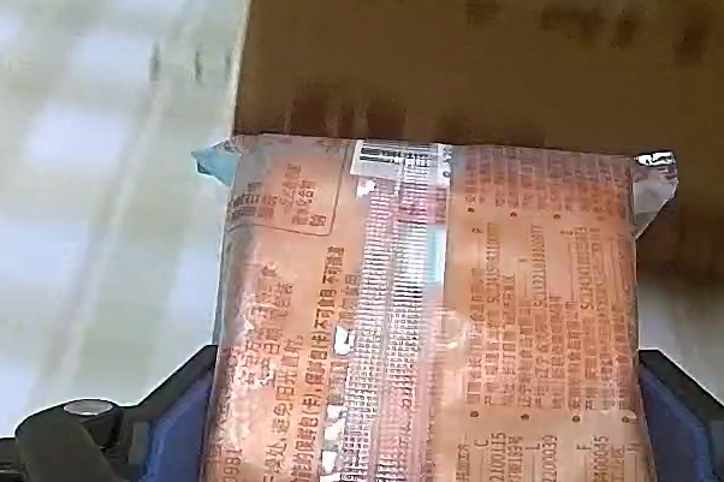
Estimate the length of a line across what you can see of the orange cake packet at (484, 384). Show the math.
Physical size: about 6.1 cm
Opposite edges: (217, 370), (637, 392)
Size in pixels = sqrt((637 - 217)^2 + (392 - 370)^2) = 421 px
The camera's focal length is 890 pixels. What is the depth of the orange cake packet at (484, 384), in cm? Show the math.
Depth = focal length * physical size / size in pixels = 890 * 6.1 / 421 = 12.9 cm
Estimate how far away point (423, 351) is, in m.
0.127
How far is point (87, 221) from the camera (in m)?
0.292
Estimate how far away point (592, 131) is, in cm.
27.5
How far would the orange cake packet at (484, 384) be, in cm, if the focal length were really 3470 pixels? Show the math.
Depth = focal length * physical size / size in pixels = 3470 * 6.1 / 421 = 50.3 cm
